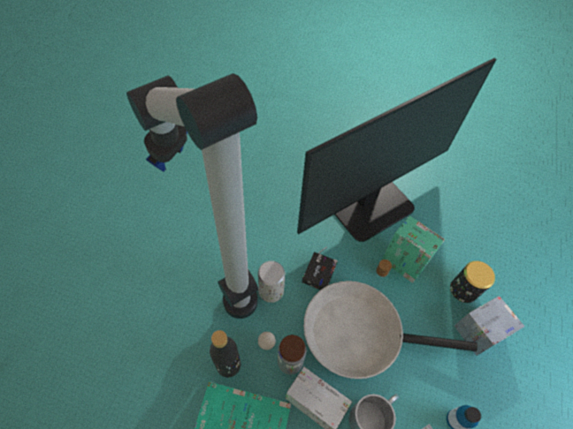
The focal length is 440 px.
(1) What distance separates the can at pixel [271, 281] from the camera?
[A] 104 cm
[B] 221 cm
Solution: A
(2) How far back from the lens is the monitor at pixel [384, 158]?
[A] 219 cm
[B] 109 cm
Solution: B
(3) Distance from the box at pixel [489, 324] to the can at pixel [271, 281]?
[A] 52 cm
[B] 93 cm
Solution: A
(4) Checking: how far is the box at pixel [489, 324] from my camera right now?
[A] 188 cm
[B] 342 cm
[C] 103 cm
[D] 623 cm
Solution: C
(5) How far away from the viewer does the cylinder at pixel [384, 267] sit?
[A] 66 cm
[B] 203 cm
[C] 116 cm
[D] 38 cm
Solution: C
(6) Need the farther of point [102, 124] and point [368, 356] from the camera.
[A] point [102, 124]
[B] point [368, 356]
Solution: A
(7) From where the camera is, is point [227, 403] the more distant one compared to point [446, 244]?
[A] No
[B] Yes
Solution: A
